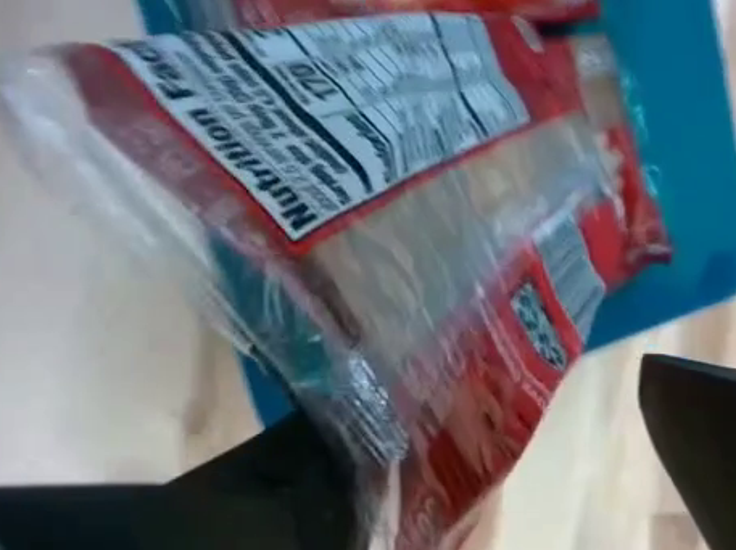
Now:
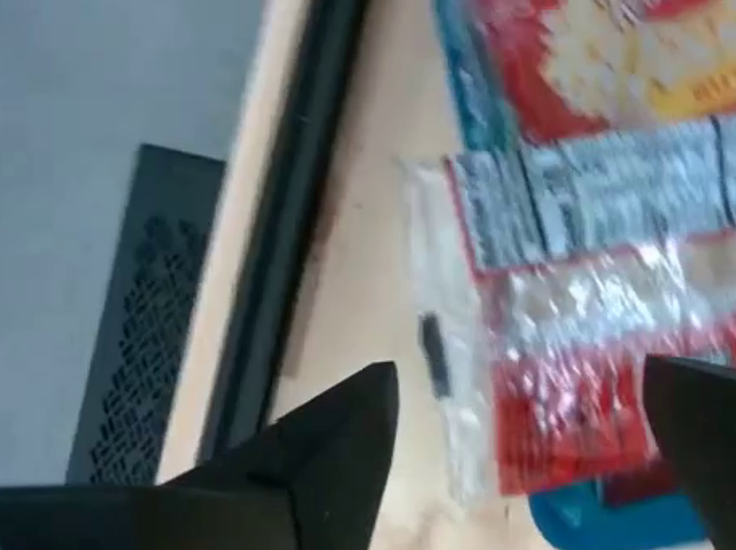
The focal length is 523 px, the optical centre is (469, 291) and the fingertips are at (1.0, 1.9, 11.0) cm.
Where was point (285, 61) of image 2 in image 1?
out of view
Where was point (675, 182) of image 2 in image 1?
[431, 89]
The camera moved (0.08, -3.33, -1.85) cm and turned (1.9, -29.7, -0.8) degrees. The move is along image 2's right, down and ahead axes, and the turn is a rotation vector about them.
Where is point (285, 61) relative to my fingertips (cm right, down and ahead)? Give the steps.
Same point in image 1: out of view, so can't triangulate
Estimated depth ≈ 23.7 cm
Right of the camera = (x − centre x) × depth / focal length = (285 − 469) × 23.7 / 523 = -8.3 cm
Down from the camera = (y − centre y) × depth / focal length = (61 − 291) × 23.7 / 523 = -10.4 cm
From the fingertips = (right, down, depth) − fingertips = (-8.3, -10.4, 23.7) − (1.0, 1.9, 11.0) = (-9.3, -12.3, 12.7) cm
Is that point where the fingertips would close? no
